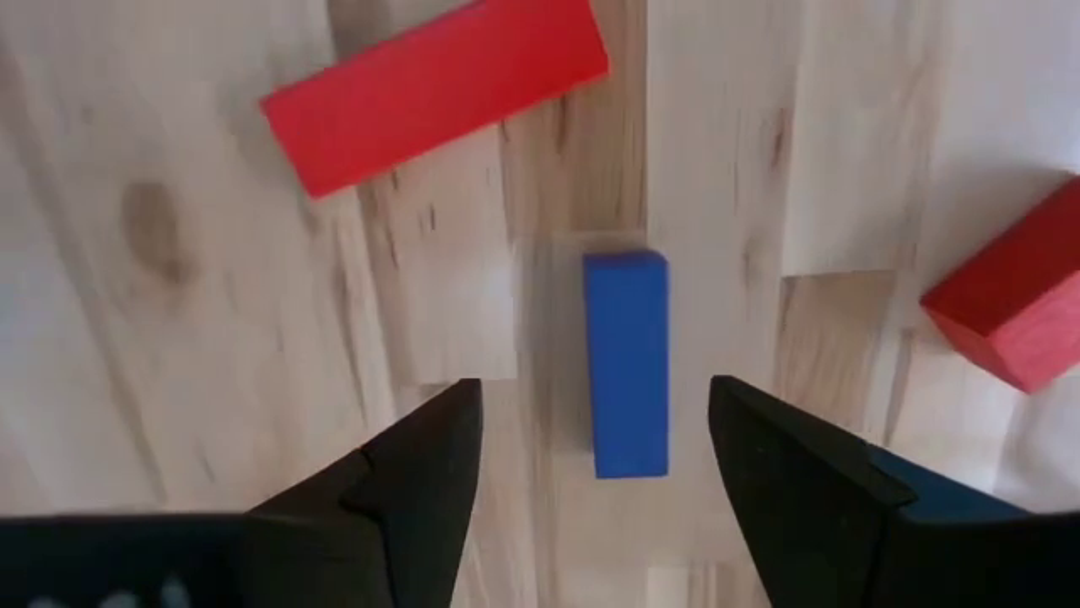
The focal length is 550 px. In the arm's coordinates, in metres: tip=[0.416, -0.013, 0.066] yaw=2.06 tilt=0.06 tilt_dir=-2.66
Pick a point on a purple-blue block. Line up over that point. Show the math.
Purple-blue block: pixel (625, 362)
Going straight down, the gripper lands at: (586, 308)
Gap right in the picture ≈ 0.013 m
Gap up in the picture ≈ -0.017 m
Picture right, in the arm's axes = (cos(yaw), sin(yaw)) = (cos(2.06), sin(2.06)) = (-0.470, 0.883)
Picture up, in the arm's axes = (-sin(yaw), cos(yaw)) = (-0.883, -0.470)
Move = gap right · picture right + gap up · picture up = 0.013 · (-0.470, 0.883) + (-0.017) · (-0.883, -0.470) = (0.009, 0.019) m
Target = tip + move = (0.416, -0.013) + (0.009, 0.019) = (0.425, 0.006) m
Distance to move = √(0.009² + 0.019²) = 0.021 m
Lined up before the move (within 0.02 m)? 0.021 ≥ 0.02, so no
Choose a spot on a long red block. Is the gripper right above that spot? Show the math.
Long red block: pixel (436, 88)
Going straight down, the gripper lands at: (586, 308)
Gap right in the picture ≈ -0.041 m
Gap up in the picture ≈ 0.063 m
Picture right, in the arm's axes = (cos(yaw), sin(yaw)) = (cos(2.06), sin(2.06)) = (-0.470, 0.883)
Picture up, in the arm's axes = (-sin(yaw), cos(yaw)) = (-0.883, -0.470)
Move = gap right · picture right + gap up · picture up = -0.041 · (-0.470, 0.883) + 0.063 · (-0.883, -0.470) = (-0.036, -0.066) m
Target = tip + move = (0.416, -0.013) + (-0.036, -0.066) = (0.380, -0.079) m
Distance to move = √((-0.036)² + (-0.066)²) = 0.075 m
Lined up (within 0.02 m)? 0.075 ≥ 0.02, so no
